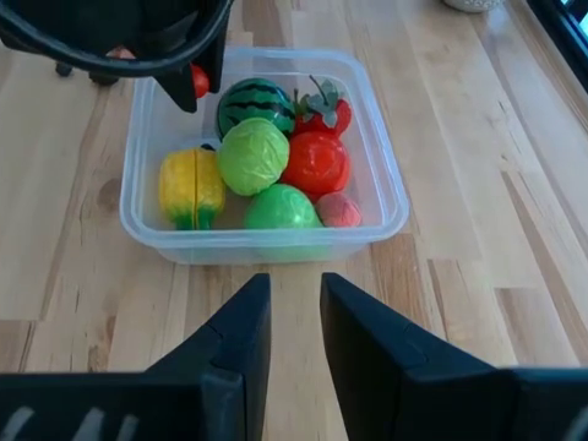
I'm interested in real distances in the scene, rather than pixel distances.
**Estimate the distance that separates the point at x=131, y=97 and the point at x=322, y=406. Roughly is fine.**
12 inches

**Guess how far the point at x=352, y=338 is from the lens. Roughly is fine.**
3 inches

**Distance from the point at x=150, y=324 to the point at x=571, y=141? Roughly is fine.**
17 inches

